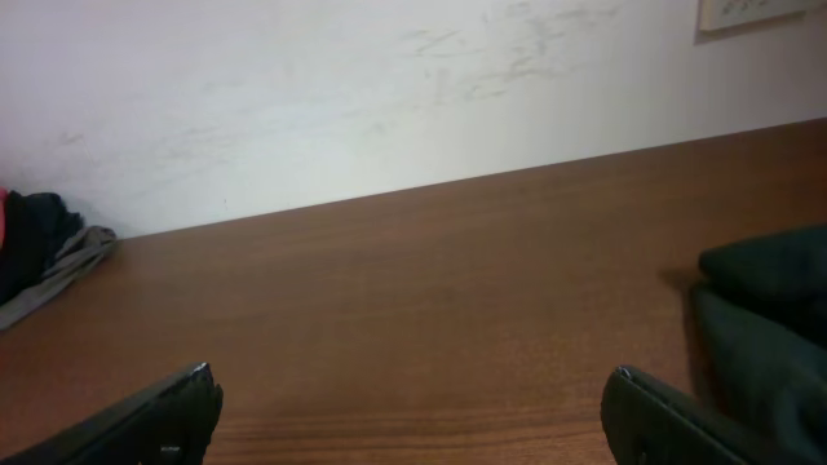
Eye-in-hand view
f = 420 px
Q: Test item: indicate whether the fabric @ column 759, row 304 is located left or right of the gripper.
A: Right.
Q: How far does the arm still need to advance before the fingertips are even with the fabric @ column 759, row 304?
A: Approx. 6.5 in.
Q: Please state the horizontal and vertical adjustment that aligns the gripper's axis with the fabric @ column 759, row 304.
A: 9.2 in right, then 3.5 in down.
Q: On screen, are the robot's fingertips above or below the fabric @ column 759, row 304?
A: Below.
